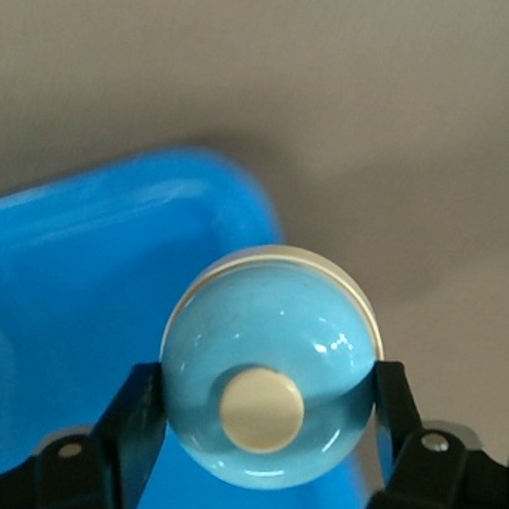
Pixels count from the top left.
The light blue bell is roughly 5 cm across.
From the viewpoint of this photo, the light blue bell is 14 cm away.
